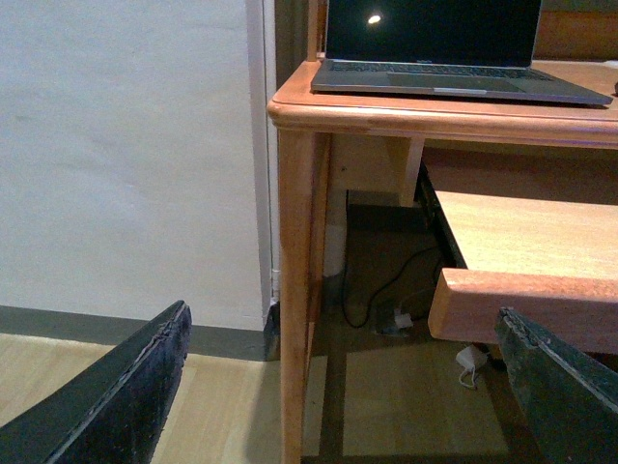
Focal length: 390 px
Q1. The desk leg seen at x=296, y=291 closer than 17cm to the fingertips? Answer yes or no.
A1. no

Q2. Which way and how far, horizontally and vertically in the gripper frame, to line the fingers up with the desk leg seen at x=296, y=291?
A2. 2.3cm to the left, 23.8cm down

